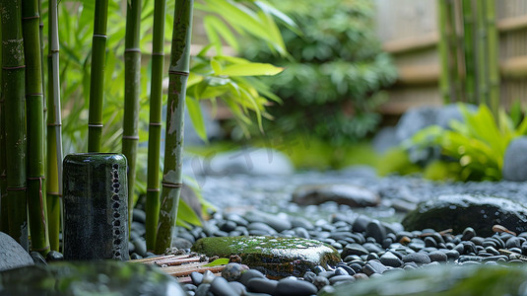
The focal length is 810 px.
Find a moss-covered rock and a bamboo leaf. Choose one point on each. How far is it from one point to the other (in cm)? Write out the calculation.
Moss-covered rock: pixel (271, 254), depth: about 142.2 cm
Bamboo leaf: pixel (250, 70), depth: about 154.3 cm
Gap in the image plane: about 33.4 cm
Depth gap = 154.3 - 142.2 = 12.1 cm
Total distance = sqrt(gap in the image plane^2 + depth gap^2) = sqrt(33.4^2 + 12.1^2) = 35.5 cm
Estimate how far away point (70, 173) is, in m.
1.387
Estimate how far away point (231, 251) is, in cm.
145.1
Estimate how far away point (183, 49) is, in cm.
146.6
